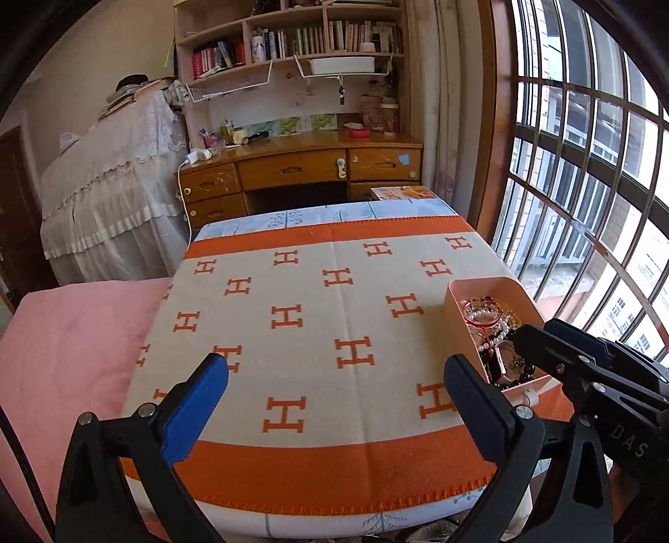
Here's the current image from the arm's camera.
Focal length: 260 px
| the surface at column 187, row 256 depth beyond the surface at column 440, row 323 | 18 centimeters |
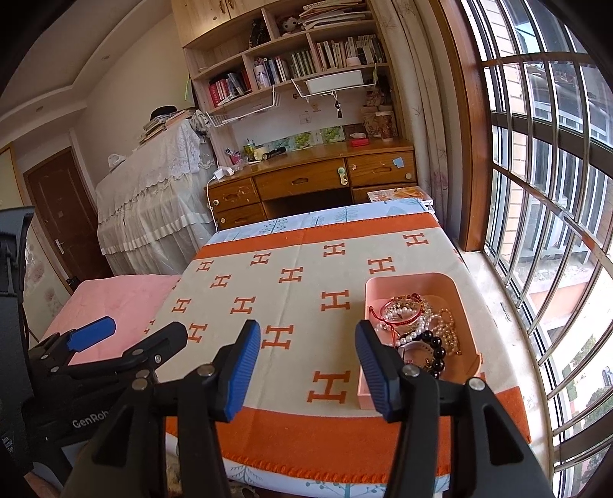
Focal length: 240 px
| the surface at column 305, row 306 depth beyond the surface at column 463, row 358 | 16 centimeters |
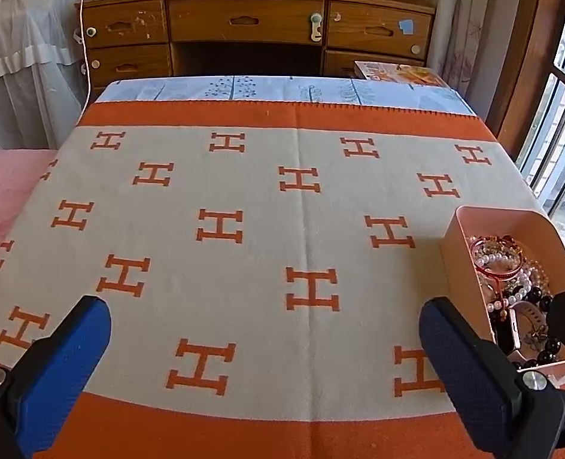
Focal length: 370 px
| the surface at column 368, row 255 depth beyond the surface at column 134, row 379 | 9 centimeters |
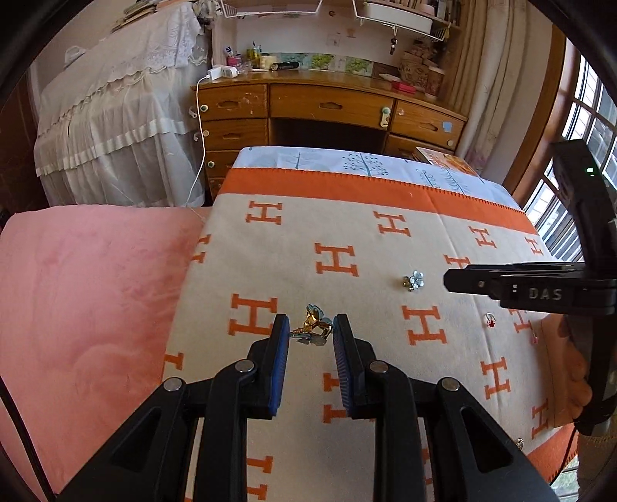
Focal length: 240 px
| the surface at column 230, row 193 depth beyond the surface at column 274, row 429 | 17 centimeters |
